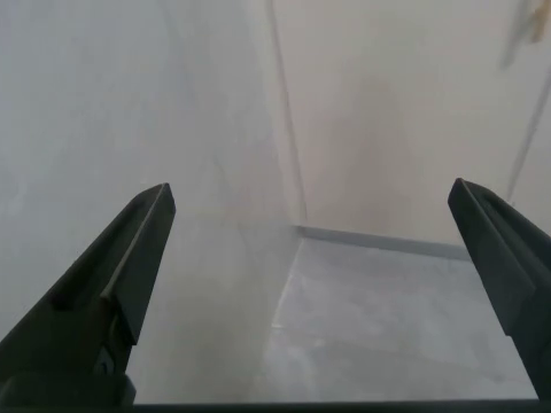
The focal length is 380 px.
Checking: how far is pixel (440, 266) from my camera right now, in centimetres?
88.6 cm

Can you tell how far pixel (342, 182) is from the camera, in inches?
30.8 in

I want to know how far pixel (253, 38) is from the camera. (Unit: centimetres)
61.3 cm

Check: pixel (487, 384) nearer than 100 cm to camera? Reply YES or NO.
YES

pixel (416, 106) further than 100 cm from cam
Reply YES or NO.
NO

